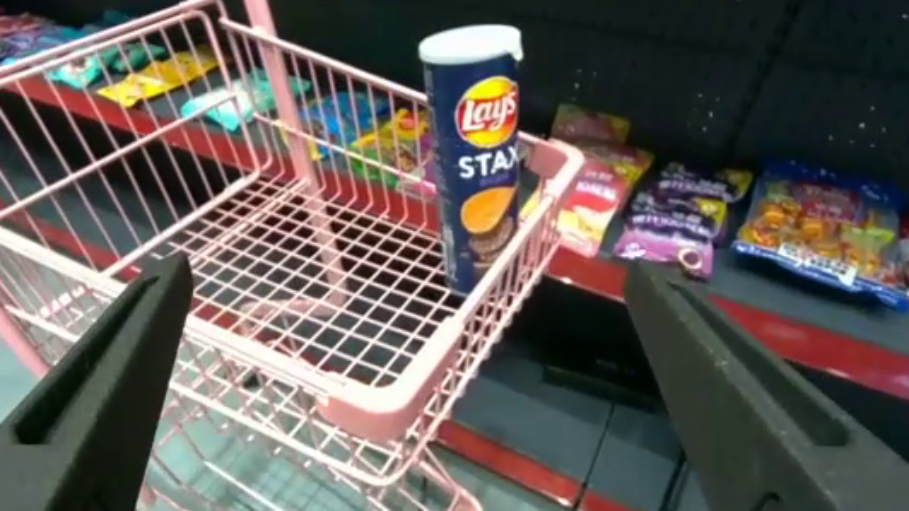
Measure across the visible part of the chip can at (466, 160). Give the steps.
Real size: about 6.1 cm
Edge pixels: (434, 164), (517, 154)
Size in the image = sqrt((517 - 434)^2 + (164 - 154)^2) = 84 px
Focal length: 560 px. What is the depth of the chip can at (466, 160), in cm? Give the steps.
Depth = focal length * real size / size in the image = 560 * 6.1 / 84 = 40.7 cm
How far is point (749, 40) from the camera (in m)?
0.718
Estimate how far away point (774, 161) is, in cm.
78.0
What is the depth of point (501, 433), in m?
0.981
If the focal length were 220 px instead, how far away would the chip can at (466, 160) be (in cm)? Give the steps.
Depth = focal length * real size / size in the image = 220 * 6.1 / 84 = 16.0 cm
